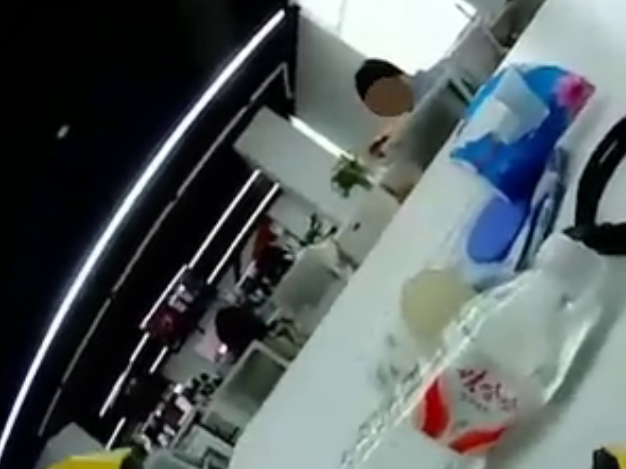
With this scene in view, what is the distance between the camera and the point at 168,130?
13.887 feet

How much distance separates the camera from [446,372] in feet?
0.720

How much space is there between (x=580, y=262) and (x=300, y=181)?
16.576 feet

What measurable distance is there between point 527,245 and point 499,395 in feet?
0.511

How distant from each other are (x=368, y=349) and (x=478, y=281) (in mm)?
289

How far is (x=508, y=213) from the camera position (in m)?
0.412

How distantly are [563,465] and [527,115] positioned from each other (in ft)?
1.055

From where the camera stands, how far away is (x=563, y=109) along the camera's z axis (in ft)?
1.183

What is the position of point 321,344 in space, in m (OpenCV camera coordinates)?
(0.015, 0.247, 0.985)

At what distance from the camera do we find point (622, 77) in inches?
15.25

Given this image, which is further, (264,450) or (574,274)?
(264,450)

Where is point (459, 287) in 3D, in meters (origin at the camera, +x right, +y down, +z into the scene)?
(0.109, 0.040, 0.322)

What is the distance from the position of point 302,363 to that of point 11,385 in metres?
4.600

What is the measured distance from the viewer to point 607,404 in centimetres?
15.7

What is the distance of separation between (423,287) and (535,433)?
5.90 inches

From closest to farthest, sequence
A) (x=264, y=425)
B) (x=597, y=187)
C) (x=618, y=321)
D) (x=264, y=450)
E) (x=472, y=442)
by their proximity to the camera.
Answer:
(x=618, y=321) → (x=472, y=442) → (x=597, y=187) → (x=264, y=450) → (x=264, y=425)

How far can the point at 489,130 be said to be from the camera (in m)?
0.405

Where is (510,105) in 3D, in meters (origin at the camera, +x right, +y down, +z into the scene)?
(0.186, -0.127, 0.388)

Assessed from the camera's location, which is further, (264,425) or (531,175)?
(264,425)

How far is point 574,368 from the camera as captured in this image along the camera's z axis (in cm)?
19.7

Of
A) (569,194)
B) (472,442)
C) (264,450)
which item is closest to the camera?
(472,442)

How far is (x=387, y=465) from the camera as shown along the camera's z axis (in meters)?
0.234

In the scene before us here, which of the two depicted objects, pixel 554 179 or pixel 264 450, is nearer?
pixel 554 179
